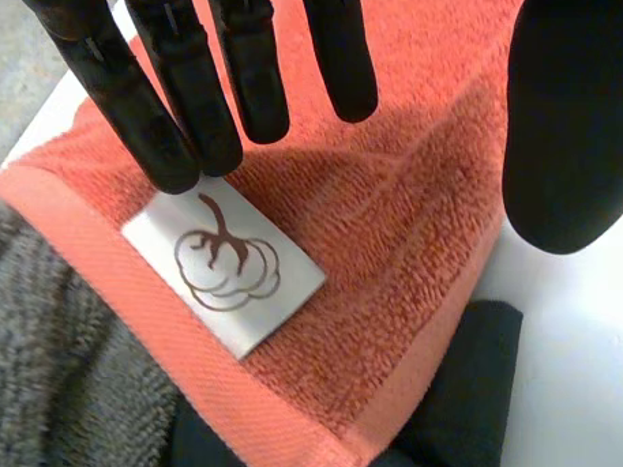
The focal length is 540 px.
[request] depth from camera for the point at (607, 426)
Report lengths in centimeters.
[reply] About 12.7 cm.
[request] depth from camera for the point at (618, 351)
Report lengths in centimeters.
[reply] About 13.4 cm.
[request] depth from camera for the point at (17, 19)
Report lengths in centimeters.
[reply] About 51.9 cm.
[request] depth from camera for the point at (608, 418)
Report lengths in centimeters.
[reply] About 12.8 cm.
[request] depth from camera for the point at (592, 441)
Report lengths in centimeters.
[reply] About 12.7 cm.
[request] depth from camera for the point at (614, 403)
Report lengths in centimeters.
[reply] About 12.9 cm.
